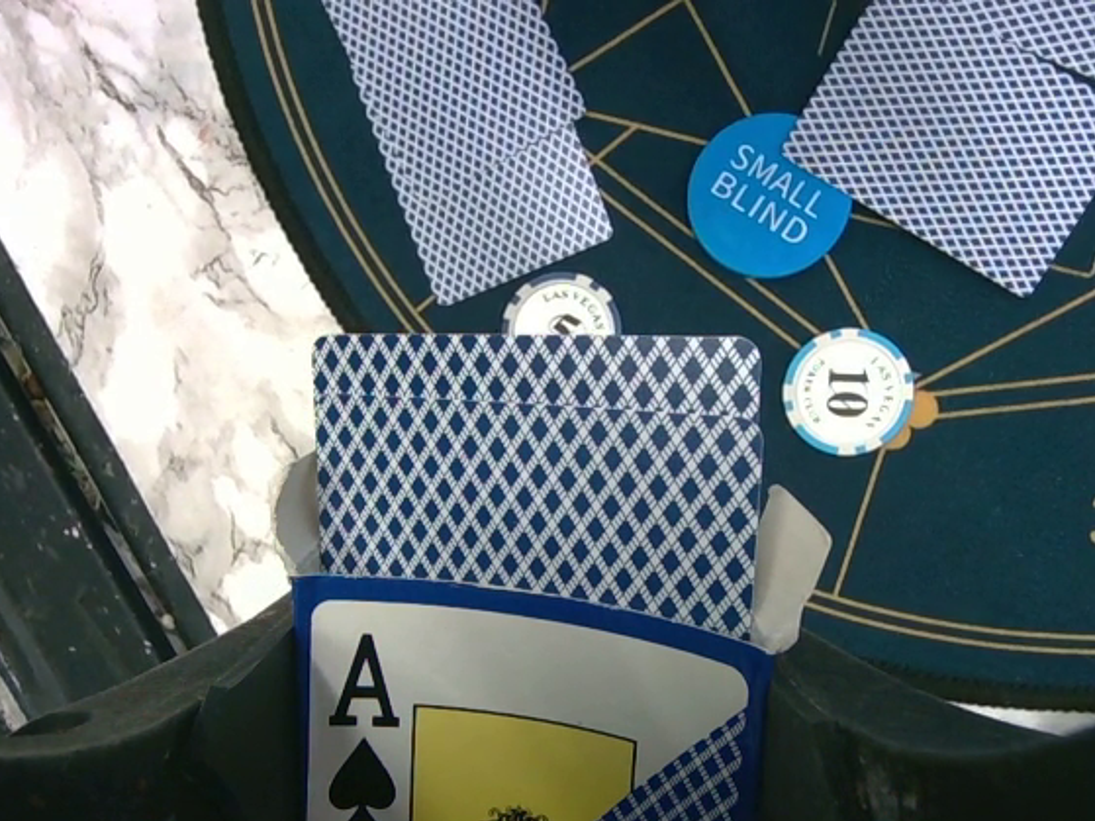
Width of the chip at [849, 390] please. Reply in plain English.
Somewhere near 4.0 centimeters.
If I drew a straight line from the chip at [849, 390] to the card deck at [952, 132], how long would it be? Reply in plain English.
It comes to 8.4 centimeters.
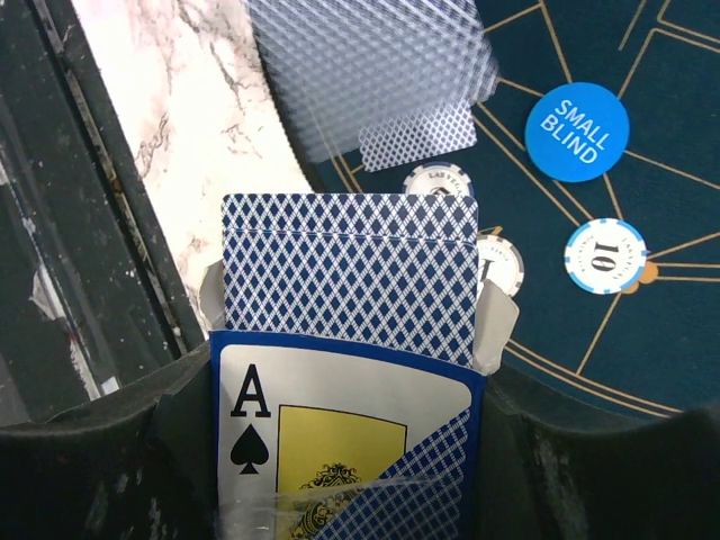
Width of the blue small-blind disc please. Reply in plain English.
Somewhere near 5.1 centimeters.
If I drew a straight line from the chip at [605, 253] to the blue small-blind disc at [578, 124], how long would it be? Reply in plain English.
It comes to 6.9 centimeters.
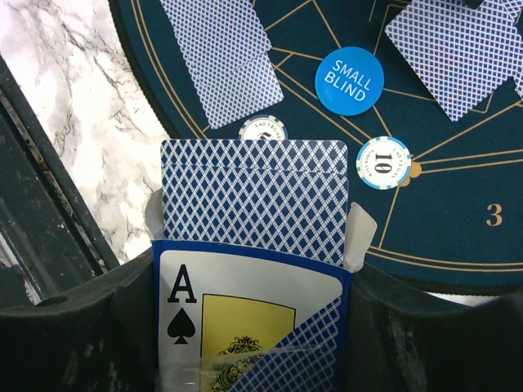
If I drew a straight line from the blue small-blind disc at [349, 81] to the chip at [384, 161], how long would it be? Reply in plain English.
It comes to 6.5 centimeters.
